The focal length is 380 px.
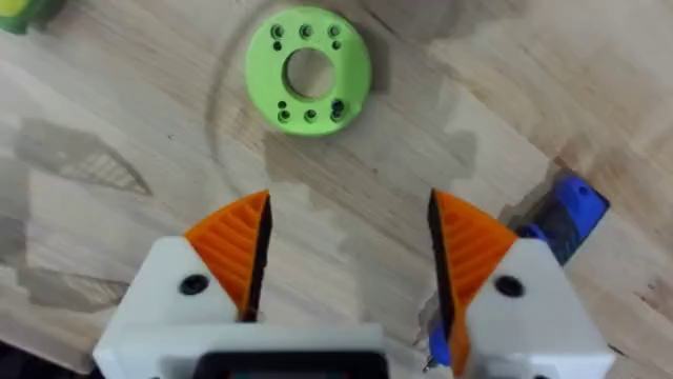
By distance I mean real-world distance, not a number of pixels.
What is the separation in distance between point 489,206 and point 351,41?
184mm

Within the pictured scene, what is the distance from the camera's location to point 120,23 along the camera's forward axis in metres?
0.269

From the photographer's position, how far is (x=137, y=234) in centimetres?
33.4

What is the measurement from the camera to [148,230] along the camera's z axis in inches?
13.12

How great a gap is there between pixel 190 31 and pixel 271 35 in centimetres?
6.2

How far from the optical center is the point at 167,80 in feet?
0.933

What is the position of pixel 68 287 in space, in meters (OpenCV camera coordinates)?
(-0.251, 0.096, 0.354)

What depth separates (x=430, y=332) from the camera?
38.6 centimetres

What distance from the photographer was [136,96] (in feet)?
0.945

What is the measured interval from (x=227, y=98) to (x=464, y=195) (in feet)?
0.683

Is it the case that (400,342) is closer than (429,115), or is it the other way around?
(429,115)

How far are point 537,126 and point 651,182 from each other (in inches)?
4.72

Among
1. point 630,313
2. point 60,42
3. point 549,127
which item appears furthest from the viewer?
point 630,313

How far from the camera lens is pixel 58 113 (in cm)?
29.1

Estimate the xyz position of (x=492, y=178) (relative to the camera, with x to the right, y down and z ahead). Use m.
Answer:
(0.127, -0.004, 0.323)

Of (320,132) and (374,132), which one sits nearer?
(320,132)

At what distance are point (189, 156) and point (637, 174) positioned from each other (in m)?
0.373

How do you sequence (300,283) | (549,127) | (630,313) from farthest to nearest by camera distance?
(630,313) > (300,283) > (549,127)

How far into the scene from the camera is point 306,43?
0.258 m

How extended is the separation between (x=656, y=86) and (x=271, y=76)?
0.294 meters

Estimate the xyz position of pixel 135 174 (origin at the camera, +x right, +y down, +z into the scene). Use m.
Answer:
(-0.167, -0.007, 0.312)

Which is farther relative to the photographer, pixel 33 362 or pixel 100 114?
pixel 33 362

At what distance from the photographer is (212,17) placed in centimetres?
26.9
